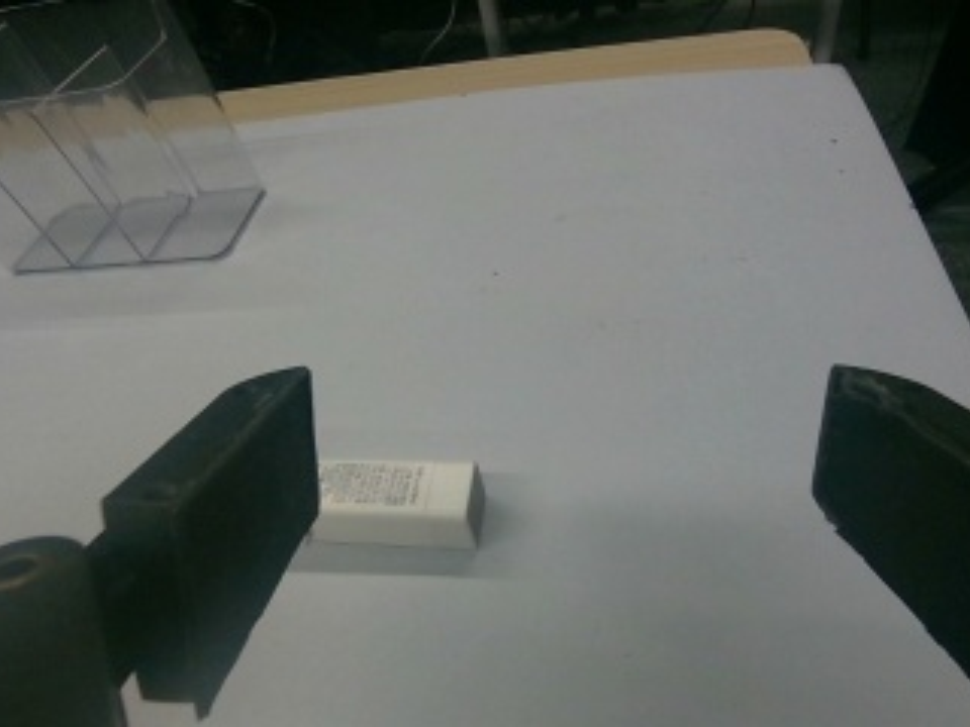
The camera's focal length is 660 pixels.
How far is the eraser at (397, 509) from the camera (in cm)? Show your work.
Real size ≈ 2.3 cm
Endpoints: (397, 461), (397, 543)
Size in pixels = 543 - 461 = 82 px
Depth = focal length · real size / size in pixels = 660 · 2.3 / 82 = 18.5 cm
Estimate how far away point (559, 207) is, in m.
0.289
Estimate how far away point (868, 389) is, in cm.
8.3
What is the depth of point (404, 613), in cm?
17.9
